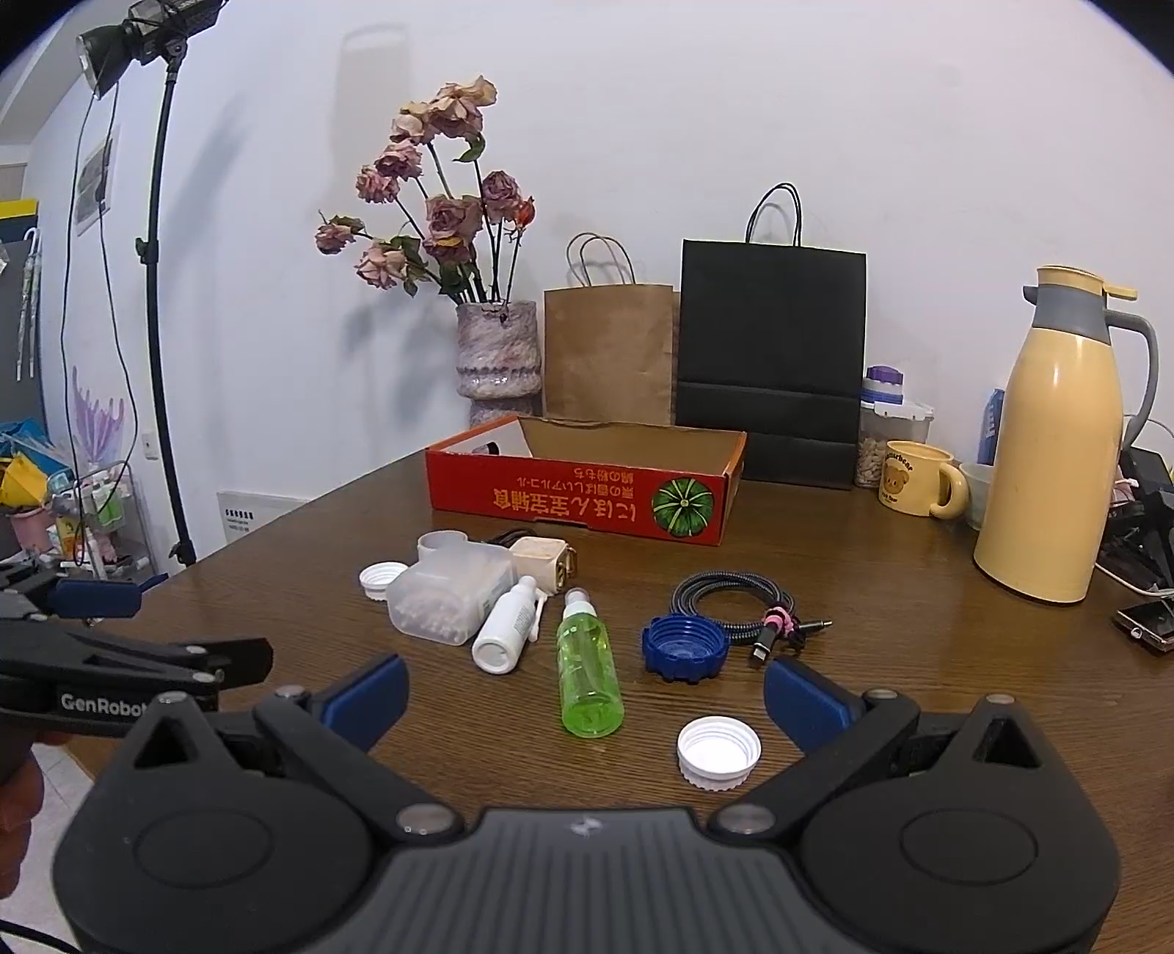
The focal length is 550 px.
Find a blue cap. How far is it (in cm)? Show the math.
Location: (682, 647)
Opposite edges: (642, 644), (727, 653)
Apparent size = sqrt((727 - 642)^2 + (653 - 644)^2) = 85 px
True size ≈ 5.2 cm
Depth = focal length * true size / apparent size = 550 * 5.2 / 85 = 33.6 cm
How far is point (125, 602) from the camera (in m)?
0.202
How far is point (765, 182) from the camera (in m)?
0.683
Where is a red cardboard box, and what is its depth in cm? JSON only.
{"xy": [621, 478], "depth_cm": 52.5}
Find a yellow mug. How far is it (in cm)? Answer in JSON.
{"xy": [919, 478], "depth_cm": 59.4}
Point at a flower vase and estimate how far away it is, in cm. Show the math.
Location: (499, 356)
Opposite edges: (456, 363), (541, 360)
Apparent size = sqrt((541 - 456)^2 + (363 - 360)^2) = 85 px
True size ≈ 13.1 cm
Depth = focal length * true size / apparent size = 550 * 13.1 / 85 = 84.8 cm
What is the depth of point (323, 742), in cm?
6.9
